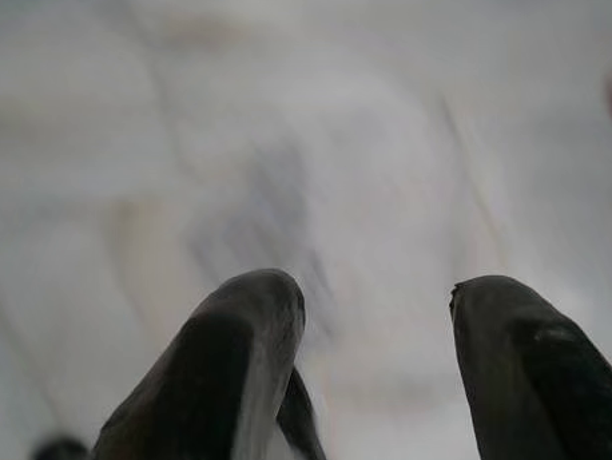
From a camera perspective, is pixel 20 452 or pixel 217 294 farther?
pixel 20 452

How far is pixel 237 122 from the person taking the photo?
64.1 centimetres

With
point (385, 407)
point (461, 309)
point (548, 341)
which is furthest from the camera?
point (385, 407)

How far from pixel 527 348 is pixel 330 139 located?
57.5cm

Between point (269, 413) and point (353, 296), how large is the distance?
548mm

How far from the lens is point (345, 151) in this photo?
627mm

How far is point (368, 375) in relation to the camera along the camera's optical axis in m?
0.61

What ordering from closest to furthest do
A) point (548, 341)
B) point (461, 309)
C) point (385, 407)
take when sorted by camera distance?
point (548, 341) → point (461, 309) → point (385, 407)

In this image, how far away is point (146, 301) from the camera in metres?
0.64

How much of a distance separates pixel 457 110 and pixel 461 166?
0.07 meters

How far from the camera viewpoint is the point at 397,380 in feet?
2.00

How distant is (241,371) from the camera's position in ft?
0.21

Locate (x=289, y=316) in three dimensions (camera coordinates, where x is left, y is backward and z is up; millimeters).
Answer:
(3, -89, -14)

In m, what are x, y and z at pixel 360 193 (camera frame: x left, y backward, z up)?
(-0.062, -0.623, 0.041)

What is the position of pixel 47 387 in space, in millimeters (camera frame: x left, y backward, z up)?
(309, -650, -188)

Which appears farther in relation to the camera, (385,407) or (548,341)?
(385,407)

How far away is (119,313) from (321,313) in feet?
0.78

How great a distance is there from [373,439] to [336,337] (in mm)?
126

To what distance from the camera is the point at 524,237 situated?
615 millimetres

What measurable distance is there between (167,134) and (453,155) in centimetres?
33.5

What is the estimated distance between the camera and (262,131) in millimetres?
637

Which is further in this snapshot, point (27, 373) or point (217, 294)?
point (27, 373)

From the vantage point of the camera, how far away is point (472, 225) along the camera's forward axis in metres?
0.62
